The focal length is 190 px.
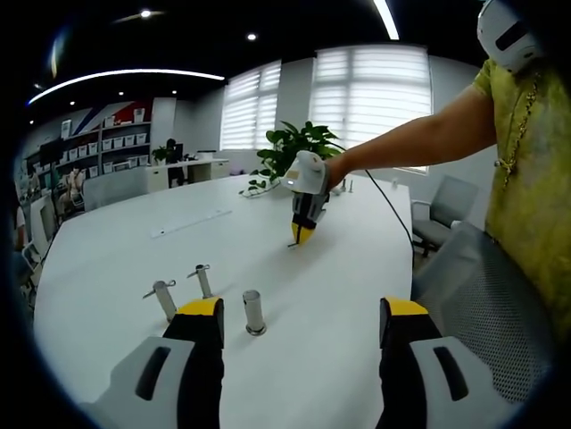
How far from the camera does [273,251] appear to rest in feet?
1.326

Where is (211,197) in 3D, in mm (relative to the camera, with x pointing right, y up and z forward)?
(-387, 89, 771)

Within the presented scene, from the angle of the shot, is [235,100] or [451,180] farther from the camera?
[235,100]

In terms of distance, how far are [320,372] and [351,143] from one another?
2535 mm

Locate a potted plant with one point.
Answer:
[299,147]

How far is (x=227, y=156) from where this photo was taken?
12.461 feet

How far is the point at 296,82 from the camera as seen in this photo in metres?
2.460

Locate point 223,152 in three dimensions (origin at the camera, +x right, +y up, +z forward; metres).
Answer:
(-1.717, 1.490, 3.861)

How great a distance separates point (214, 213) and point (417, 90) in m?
2.571

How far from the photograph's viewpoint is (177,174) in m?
3.361

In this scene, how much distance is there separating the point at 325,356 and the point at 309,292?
4.71 inches

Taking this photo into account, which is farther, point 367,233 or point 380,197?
point 380,197

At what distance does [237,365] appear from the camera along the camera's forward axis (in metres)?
0.155

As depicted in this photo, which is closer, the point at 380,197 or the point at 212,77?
the point at 380,197

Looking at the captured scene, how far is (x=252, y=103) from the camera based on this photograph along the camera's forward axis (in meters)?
3.119

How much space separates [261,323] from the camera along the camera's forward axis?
0.207 meters

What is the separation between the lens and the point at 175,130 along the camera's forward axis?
4031 millimetres

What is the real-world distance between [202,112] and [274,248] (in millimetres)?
5329
